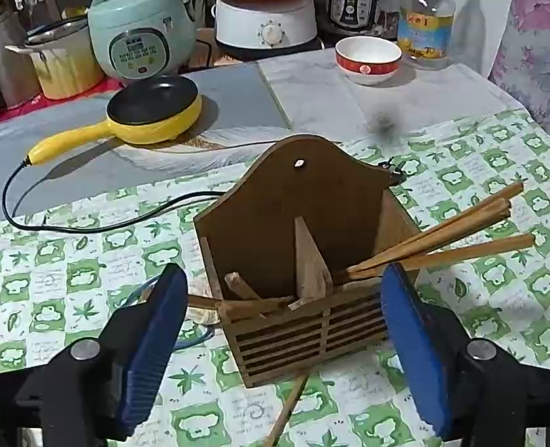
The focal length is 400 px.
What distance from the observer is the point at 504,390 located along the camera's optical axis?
0.236 feet

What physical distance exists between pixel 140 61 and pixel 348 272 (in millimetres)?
598

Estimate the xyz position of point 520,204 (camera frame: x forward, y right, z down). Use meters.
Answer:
(0.448, 0.314, -0.016)

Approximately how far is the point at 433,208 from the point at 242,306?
0.310 meters

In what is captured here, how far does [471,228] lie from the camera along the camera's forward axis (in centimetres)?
21.6

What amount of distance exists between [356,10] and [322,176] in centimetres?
65.5

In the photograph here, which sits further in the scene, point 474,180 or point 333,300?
point 474,180

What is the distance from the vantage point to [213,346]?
1.175 feet

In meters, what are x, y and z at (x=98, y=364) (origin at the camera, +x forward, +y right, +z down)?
(0.084, -0.041, 0.034)

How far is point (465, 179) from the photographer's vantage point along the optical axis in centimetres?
48.7

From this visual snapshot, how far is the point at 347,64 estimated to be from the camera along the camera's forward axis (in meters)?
0.642

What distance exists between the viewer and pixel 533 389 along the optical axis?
0.237 ft

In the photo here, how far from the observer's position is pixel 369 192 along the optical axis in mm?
290

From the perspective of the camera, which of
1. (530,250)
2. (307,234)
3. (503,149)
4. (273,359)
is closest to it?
(307,234)

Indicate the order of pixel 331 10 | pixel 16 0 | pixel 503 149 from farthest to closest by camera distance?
pixel 16 0
pixel 331 10
pixel 503 149

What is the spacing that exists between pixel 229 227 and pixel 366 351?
0.179m

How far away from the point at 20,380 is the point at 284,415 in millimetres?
271

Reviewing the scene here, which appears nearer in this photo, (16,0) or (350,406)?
(350,406)

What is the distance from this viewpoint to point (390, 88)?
66.3 centimetres

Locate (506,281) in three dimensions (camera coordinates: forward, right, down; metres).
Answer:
(0.376, 0.244, 0.069)

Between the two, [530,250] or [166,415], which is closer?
[166,415]

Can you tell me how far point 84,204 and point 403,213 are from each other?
40.1cm

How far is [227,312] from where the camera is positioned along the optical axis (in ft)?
0.770
